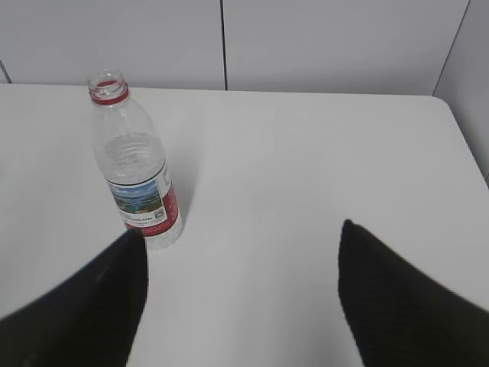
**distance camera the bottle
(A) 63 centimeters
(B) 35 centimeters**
B

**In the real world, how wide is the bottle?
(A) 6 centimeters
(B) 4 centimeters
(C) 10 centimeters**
A

